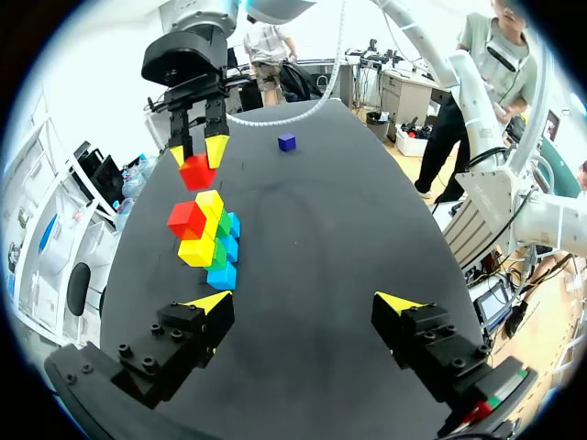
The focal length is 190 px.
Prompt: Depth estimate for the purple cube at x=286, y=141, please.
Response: 41.1 centimeters

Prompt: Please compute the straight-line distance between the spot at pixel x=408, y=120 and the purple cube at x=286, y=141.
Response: 182.3 centimeters

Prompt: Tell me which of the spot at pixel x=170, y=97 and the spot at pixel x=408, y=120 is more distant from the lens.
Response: the spot at pixel x=408, y=120

